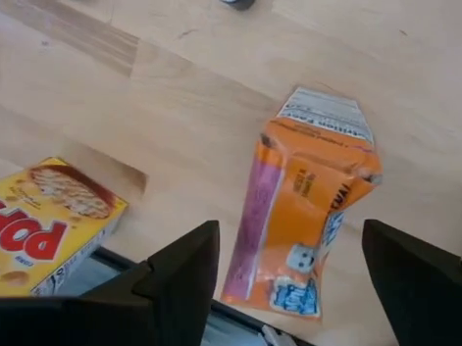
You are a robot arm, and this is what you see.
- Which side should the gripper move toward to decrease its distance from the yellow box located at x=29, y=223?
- left
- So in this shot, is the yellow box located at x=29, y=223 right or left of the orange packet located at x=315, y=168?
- left
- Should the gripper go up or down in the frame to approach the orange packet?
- up
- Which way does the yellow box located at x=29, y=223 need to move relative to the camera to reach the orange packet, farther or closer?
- closer
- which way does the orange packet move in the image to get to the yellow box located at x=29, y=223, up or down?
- down
